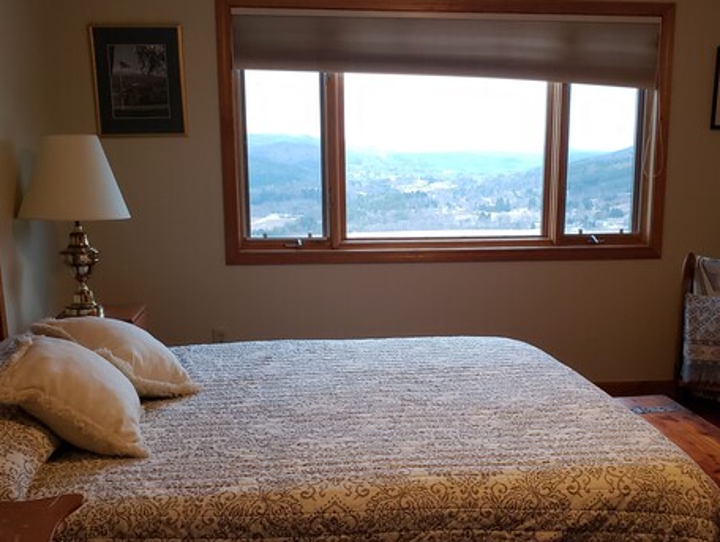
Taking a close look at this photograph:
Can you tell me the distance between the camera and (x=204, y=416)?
2.03 metres

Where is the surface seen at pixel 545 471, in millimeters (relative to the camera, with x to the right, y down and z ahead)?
(420, 454, 1606)

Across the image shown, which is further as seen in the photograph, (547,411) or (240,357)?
(240,357)

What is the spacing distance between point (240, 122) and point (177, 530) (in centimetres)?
263

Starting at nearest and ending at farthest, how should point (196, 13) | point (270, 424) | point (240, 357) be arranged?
1. point (270, 424)
2. point (240, 357)
3. point (196, 13)

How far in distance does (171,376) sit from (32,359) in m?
0.53

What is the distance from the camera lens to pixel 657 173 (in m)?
3.84

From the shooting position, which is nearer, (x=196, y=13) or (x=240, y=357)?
(x=240, y=357)

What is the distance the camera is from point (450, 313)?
392cm

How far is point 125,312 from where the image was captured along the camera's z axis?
335 centimetres

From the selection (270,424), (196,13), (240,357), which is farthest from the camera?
(196,13)

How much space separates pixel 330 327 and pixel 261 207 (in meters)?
0.73

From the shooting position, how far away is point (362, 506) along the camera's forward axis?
5.02ft

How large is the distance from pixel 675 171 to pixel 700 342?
94 centimetres

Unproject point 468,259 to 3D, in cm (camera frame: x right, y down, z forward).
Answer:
(58, -6, 388)

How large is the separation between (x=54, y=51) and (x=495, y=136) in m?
2.22

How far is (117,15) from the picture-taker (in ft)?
11.8

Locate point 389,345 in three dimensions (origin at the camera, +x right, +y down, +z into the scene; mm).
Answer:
(113, 285, 2767)

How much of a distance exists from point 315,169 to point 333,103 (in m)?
0.35

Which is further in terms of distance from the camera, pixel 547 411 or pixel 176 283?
pixel 176 283

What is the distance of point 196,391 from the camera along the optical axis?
2.26 metres

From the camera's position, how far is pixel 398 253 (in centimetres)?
385

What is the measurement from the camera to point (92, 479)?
5.33ft
